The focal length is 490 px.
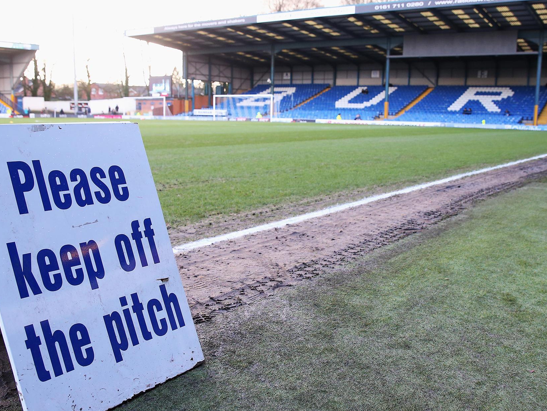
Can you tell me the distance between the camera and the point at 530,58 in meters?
39.7

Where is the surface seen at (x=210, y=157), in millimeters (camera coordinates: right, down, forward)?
(-1357, -1034, 10453)

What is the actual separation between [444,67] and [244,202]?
43.1 m

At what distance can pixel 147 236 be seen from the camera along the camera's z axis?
85.7 inches

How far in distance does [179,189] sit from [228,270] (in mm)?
3331

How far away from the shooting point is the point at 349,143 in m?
15.4

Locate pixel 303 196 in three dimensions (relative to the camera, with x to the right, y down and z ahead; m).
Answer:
(0.38, -0.11, 6.17)

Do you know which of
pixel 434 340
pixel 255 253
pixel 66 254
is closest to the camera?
pixel 66 254

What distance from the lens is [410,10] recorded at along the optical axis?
3076cm

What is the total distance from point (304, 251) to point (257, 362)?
1.77 m

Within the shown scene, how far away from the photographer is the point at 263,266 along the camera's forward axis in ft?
11.4

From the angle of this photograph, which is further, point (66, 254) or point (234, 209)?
point (234, 209)

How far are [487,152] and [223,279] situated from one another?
38.9 feet

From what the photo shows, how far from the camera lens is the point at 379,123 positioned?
37.1 meters

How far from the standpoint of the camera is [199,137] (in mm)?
16999

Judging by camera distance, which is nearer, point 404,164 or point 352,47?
point 404,164

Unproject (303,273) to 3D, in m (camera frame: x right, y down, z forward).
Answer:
(0.21, 0.47, 3.36)

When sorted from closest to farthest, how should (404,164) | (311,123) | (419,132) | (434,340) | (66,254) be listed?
1. (66,254)
2. (434,340)
3. (404,164)
4. (419,132)
5. (311,123)

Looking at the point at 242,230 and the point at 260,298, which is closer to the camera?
the point at 260,298

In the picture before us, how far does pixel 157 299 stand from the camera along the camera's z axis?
2.12 meters

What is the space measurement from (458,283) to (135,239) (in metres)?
2.10

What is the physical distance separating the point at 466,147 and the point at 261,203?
441 inches

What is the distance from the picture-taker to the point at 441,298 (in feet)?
9.44
